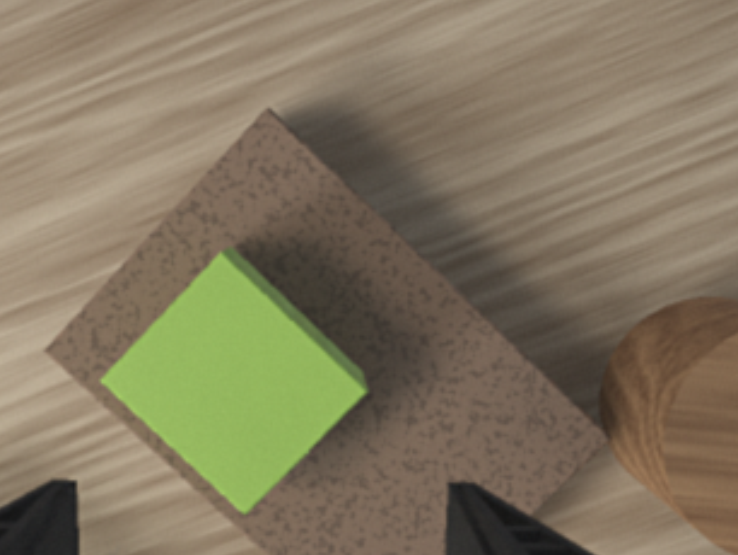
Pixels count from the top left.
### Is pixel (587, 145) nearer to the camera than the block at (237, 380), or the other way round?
block at (237, 380)

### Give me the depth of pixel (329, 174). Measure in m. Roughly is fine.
0.22

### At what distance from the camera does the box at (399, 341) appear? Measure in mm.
228

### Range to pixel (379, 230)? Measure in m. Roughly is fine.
0.23

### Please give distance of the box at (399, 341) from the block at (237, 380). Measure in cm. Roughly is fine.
5

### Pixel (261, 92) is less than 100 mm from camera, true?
no

